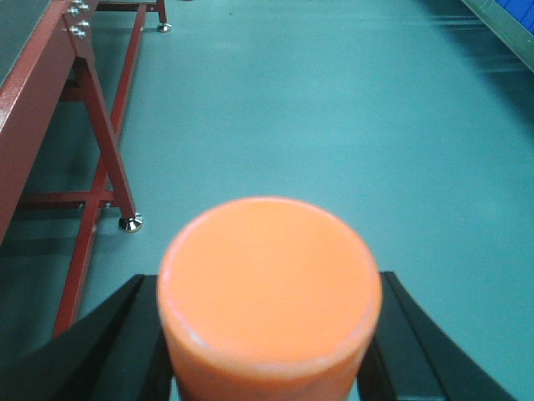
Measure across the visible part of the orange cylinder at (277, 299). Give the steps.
True size ≈ 4.8 cm
Opposite edges: (158, 299), (381, 299)
Size in the image = 381 − 158 = 223 px
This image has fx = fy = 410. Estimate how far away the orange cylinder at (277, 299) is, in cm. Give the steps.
Depth = focal length × true size ÷ size in the image = 410 × 4.8 ÷ 223 = 8.8 cm
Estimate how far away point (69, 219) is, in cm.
145.6
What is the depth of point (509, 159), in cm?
164.8
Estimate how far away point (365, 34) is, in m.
2.362
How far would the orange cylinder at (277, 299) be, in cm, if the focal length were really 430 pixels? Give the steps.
Depth = focal length × true size ÷ size in the image = 430 × 4.8 ÷ 223 = 9.3 cm
